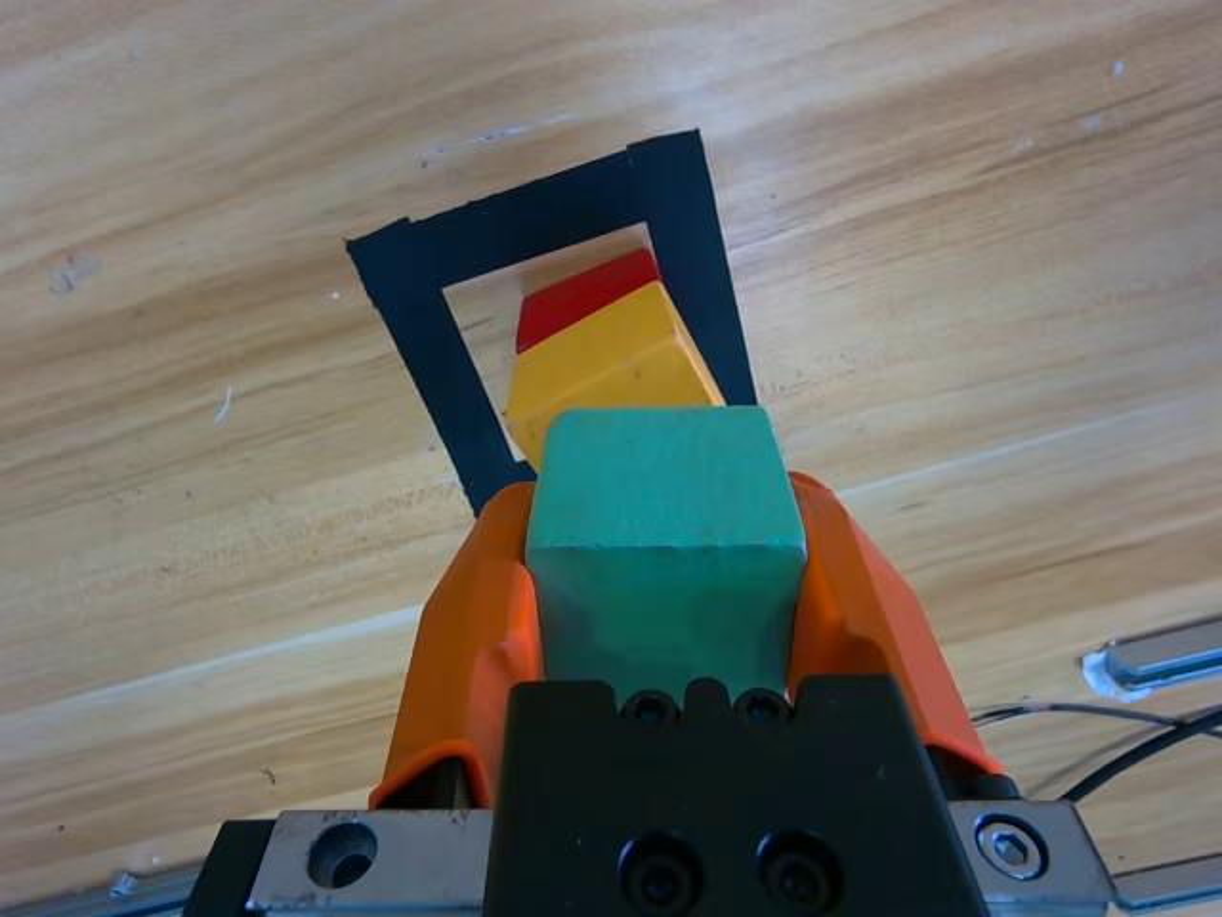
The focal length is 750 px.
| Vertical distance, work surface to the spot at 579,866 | 18.0 cm |
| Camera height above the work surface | 21.5 cm |
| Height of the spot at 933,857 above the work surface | 18.1 cm |
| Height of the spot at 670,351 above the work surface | 7.9 cm |
